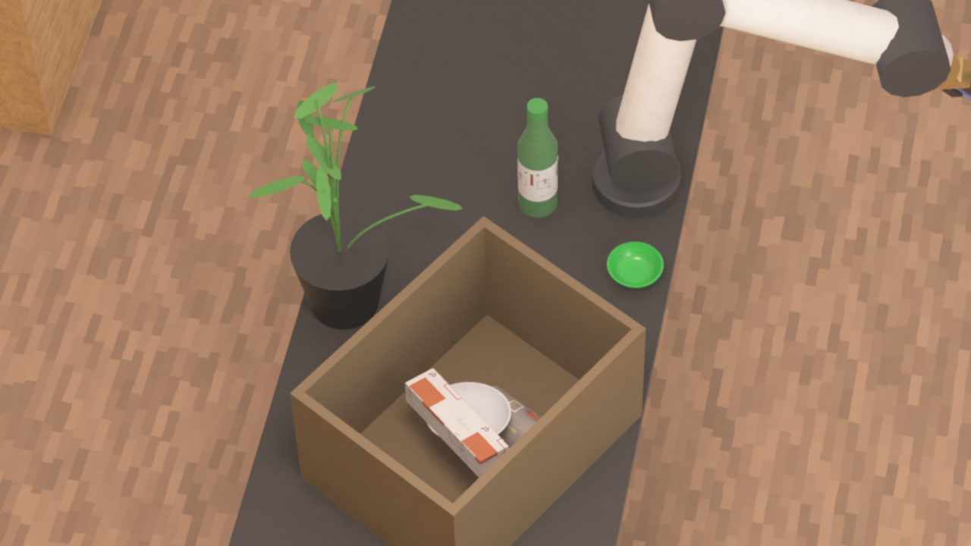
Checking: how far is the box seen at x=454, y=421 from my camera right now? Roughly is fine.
It's about 4.0 m away.
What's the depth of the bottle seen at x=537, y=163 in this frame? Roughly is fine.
About 4.3 m from the camera.
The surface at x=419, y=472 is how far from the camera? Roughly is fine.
Somewhere near 4.1 m.
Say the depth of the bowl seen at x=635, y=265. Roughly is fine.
4.3 m or so.
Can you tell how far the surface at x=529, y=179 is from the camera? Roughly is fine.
About 4.3 m from the camera.
